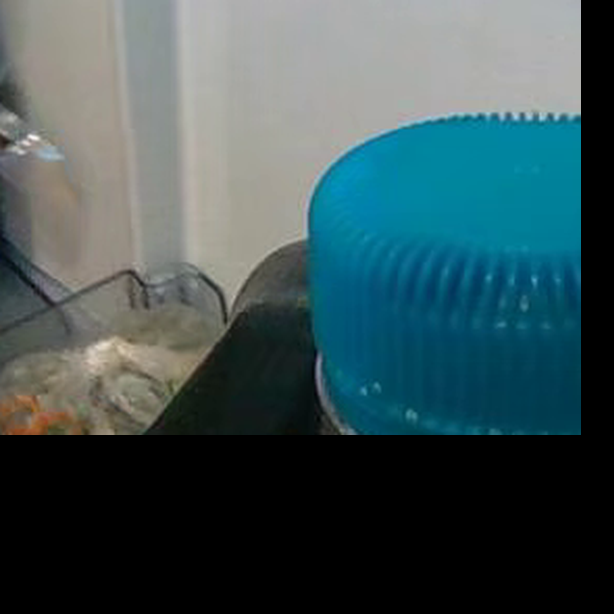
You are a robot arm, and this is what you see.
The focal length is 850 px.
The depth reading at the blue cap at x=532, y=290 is 2 inches.
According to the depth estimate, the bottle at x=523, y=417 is 2 inches from the camera.
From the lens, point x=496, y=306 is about 2 inches away.
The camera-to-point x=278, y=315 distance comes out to 3 inches.
